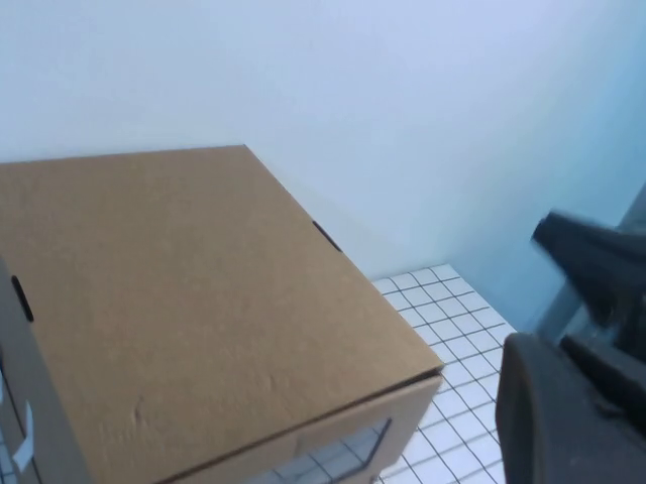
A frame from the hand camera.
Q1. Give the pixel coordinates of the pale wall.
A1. (353, 91)

